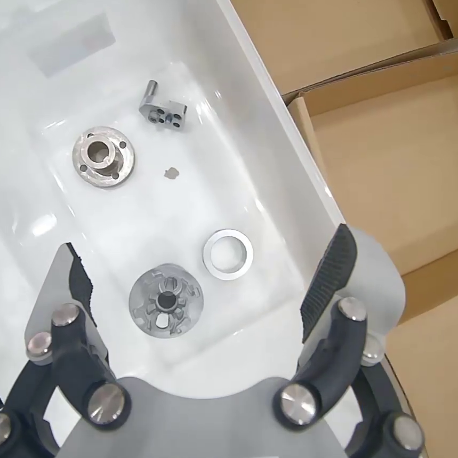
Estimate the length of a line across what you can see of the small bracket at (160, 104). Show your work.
Physical size ≈ 4.1 cm
Edge pixels: (143, 97), (185, 114)
Size in pixels = √((185 - 143)² + (114 - 97)²) = 45 px
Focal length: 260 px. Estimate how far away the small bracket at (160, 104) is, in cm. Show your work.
Distance from the camera = focal length × physical size / size in pixels = 260 × 4.1 / 45 = 23.7 cm
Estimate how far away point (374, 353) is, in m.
0.07
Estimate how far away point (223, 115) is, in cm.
25.5
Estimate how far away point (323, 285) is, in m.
0.09
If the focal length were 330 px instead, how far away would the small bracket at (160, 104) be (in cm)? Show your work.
Distance from the camera = focal length × physical size / size in pixels = 330 × 4.1 / 45 = 30.1 cm
